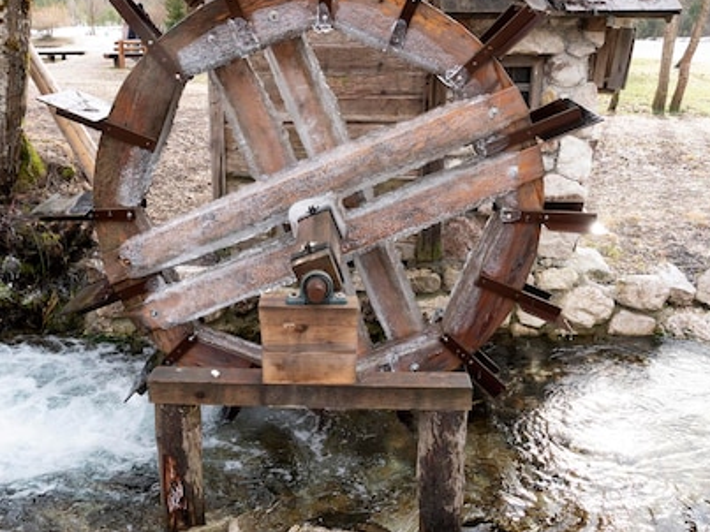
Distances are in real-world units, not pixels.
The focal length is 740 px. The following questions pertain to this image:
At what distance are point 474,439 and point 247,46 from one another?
2.92 m

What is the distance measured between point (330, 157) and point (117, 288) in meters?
1.42

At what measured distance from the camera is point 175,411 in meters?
3.72

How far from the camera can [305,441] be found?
5.01 meters

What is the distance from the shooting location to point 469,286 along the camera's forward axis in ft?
13.9

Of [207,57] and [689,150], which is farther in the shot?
[689,150]

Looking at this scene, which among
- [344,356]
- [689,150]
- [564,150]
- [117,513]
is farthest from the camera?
[689,150]

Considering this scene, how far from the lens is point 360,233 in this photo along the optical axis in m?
4.04

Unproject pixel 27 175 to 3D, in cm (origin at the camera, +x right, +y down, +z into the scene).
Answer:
(-309, -86, 693)

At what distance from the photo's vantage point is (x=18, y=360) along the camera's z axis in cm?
598

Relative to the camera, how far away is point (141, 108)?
13.2 ft

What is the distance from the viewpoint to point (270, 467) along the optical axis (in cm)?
468

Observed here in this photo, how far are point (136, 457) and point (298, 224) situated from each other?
6.98 ft

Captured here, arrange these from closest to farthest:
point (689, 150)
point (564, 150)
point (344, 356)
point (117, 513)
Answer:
point (344, 356) < point (117, 513) < point (564, 150) < point (689, 150)

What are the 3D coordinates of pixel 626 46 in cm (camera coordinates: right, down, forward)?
(219, -178, 603)

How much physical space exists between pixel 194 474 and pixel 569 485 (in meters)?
2.25

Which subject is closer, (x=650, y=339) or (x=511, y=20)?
(x=511, y=20)

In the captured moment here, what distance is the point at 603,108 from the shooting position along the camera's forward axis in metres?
14.1

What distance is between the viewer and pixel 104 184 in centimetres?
412

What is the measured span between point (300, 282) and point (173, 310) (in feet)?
3.53

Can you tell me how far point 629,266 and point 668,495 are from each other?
110 inches

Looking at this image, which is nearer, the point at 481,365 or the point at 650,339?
the point at 481,365

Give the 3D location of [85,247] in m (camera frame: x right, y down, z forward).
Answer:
(-2.40, -0.17, 6.58)
